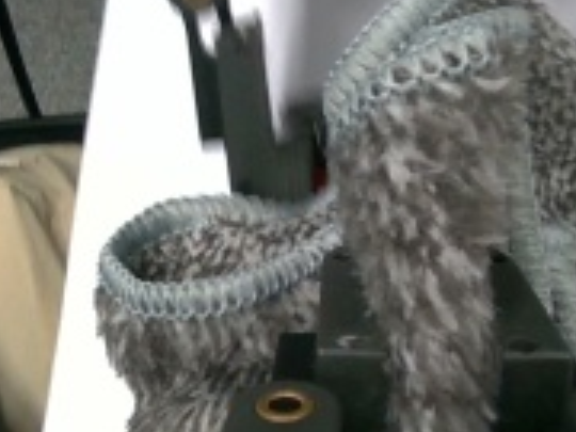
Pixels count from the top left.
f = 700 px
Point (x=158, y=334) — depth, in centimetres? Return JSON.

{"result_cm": 9}

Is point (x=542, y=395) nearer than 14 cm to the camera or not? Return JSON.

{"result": true}

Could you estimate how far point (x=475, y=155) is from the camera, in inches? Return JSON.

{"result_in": 3}

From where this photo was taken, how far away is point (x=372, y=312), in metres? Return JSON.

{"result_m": 0.08}

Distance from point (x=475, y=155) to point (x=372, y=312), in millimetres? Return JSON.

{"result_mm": 24}

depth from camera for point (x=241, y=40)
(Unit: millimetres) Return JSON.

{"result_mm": 123}

